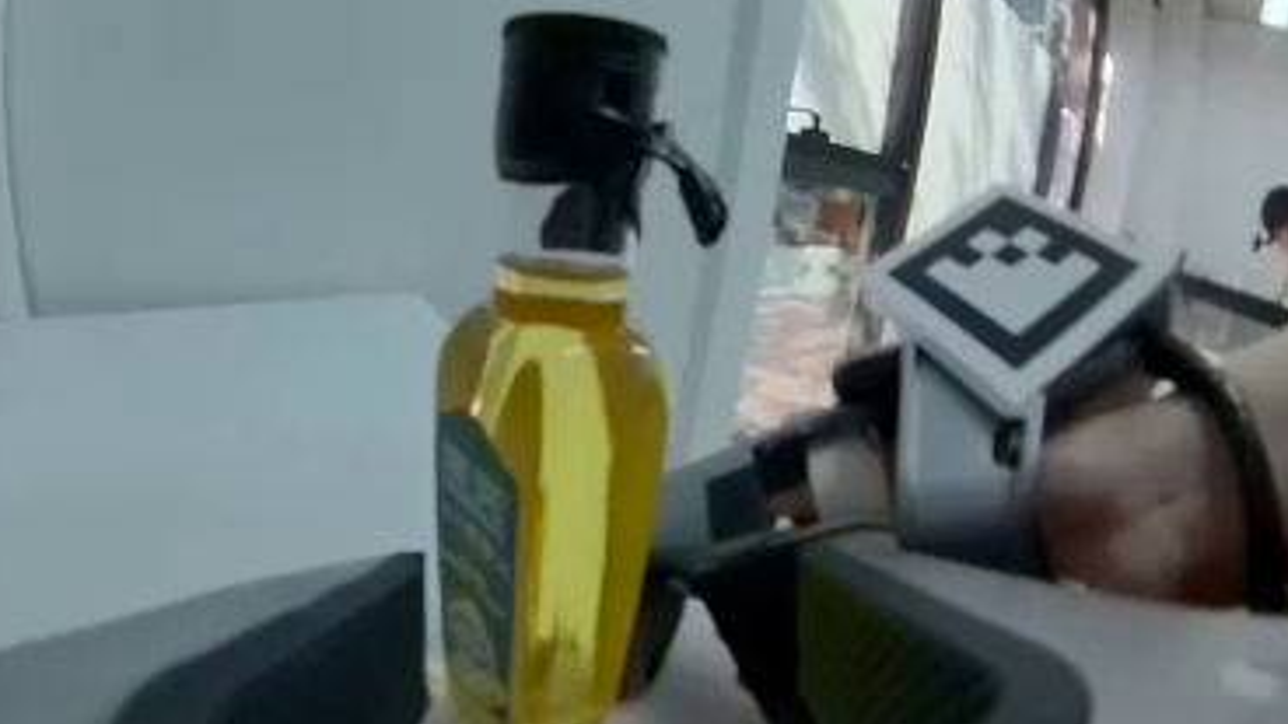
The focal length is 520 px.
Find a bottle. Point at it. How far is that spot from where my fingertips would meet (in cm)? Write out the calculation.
Where the fingertips would meet: pixel (622, 540), depth ≈ 11.0 cm
Bottle: pixel (551, 389), depth ≈ 9.9 cm
Ahead = object depth - fingertip depth = 9.9 - 11.0 = -1.1 cm
Right of the fingertips ≈ -1.5 cm
Down from the fingertips ≈ -3.6 cm
Straight-line distance = √(ahead² + right² + down²) = √((-1.1)² + (-1.5)² + (-3.6)²) = 4.1 cm
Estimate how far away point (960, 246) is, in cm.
12.9
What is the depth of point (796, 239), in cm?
126.1
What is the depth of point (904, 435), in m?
0.103
